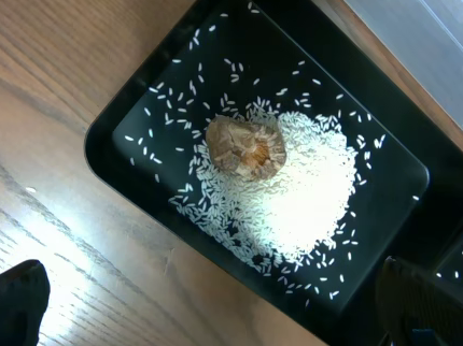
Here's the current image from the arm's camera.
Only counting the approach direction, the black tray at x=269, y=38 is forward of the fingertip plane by 22 centimeters.
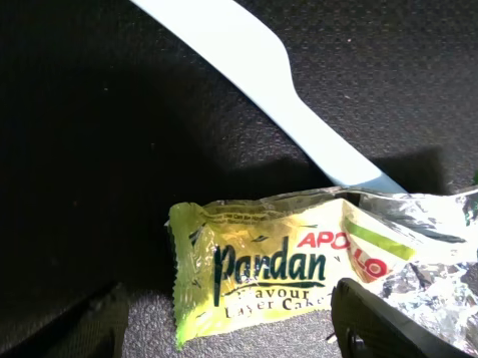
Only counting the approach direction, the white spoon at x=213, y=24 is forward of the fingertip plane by 5 centimeters.
